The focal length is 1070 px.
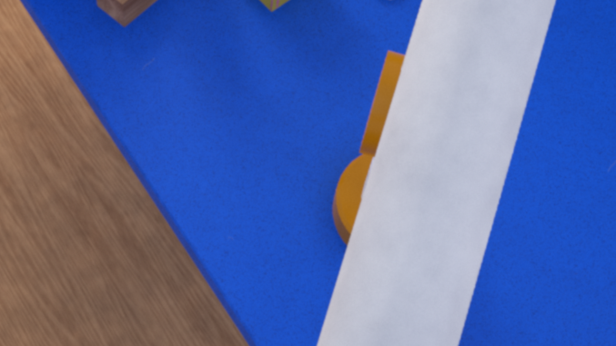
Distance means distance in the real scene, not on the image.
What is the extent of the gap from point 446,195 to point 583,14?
0.73 m

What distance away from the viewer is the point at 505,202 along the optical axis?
1.07m

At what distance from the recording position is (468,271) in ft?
1.73

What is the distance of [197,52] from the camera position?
3.655 feet

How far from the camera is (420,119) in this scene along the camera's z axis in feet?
1.74

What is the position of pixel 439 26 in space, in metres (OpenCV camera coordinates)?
(0.066, -0.074, 0.542)

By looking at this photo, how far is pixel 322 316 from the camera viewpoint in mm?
996

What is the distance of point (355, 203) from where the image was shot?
101.3 centimetres

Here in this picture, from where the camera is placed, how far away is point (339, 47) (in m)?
1.14

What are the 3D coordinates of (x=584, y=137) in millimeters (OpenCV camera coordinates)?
(289, -37, 1114)

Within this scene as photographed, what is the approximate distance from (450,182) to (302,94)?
59.4 cm

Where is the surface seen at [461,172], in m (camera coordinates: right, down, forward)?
(0.075, 0.000, 0.521)

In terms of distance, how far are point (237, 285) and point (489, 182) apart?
50.6cm

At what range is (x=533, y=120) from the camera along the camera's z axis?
111.7 cm

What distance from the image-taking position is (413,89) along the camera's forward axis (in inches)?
21.27
